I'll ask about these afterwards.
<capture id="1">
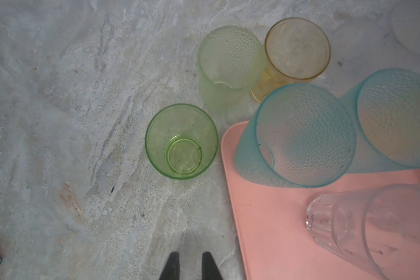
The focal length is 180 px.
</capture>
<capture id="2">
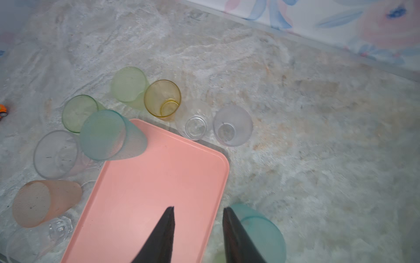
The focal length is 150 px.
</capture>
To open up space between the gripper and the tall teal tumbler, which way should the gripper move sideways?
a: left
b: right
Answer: b
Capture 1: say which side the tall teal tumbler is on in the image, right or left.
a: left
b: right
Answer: b
